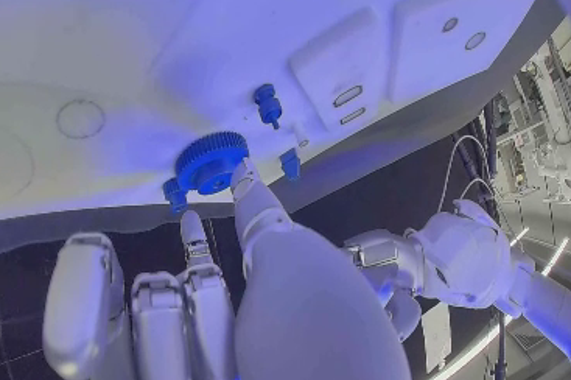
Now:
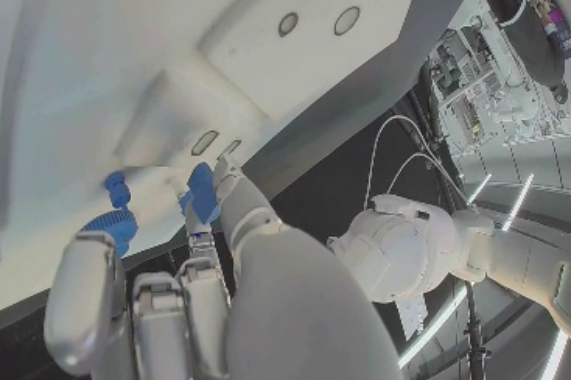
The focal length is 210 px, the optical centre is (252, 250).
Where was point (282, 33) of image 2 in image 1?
[444, 29]
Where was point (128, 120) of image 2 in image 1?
[322, 32]
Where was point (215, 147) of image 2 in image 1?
[349, 106]
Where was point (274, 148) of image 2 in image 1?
[366, 136]
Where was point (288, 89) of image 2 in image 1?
[417, 79]
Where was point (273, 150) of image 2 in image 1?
[364, 137]
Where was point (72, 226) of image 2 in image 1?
[195, 126]
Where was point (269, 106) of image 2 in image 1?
[400, 88]
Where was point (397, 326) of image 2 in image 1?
[419, 353]
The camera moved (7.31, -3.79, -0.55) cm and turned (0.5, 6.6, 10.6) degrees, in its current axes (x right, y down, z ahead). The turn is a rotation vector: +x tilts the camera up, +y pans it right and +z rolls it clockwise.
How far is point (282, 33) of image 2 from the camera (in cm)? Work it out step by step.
Match in image 1: (444, 29)
Lens distortion: too large to triangulate
Estimated depth ≈ 8.8 cm
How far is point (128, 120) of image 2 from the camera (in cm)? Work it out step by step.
Match in image 1: (322, 32)
Lens distortion: too large to triangulate
Estimated depth ≈ 8.9 cm
